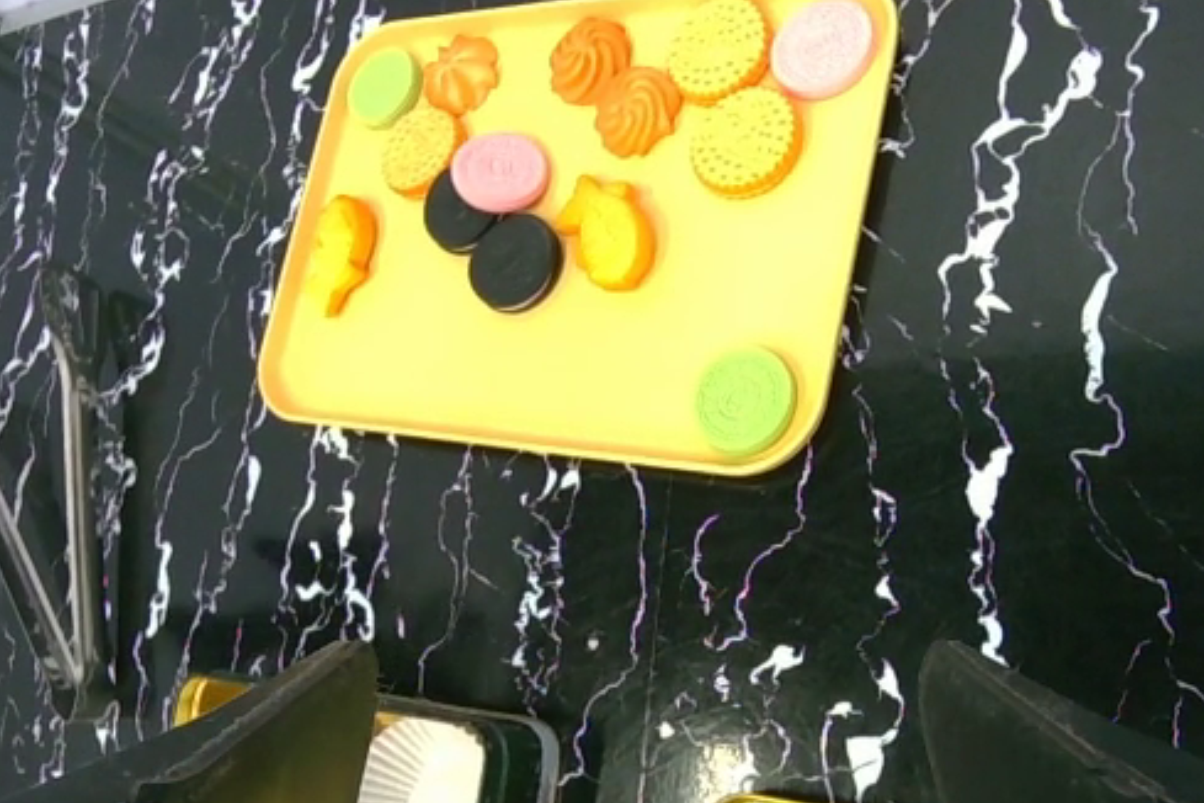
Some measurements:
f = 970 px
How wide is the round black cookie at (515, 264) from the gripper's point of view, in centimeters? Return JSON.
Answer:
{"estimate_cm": 4.6}
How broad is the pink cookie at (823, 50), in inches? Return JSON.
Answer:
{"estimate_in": 1.8}
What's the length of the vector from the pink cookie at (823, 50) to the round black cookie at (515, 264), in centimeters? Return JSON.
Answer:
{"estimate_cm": 16.2}
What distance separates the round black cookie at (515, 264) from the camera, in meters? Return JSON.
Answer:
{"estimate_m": 0.446}
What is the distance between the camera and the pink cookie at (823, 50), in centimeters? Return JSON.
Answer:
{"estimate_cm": 40.1}
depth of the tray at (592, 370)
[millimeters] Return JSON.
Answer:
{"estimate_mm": 430}
